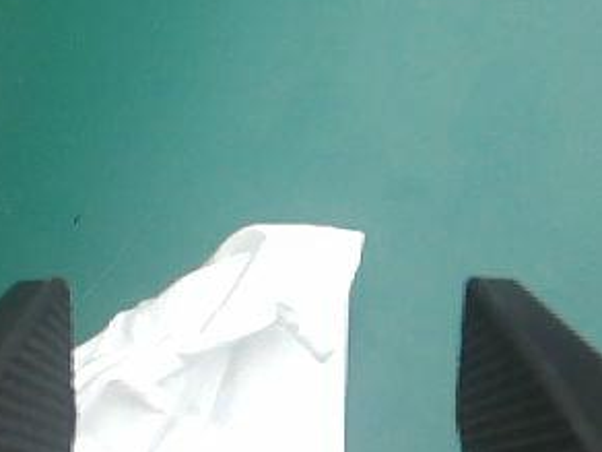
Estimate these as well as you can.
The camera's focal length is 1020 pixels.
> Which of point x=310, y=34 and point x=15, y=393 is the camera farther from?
point x=310, y=34
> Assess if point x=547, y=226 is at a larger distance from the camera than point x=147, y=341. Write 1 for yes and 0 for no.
1
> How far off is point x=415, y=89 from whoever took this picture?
around 0.388 metres
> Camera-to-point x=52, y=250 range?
around 0.360 metres
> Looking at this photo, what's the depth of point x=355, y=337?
around 0.353 metres
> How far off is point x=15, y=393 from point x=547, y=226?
around 0.294 metres
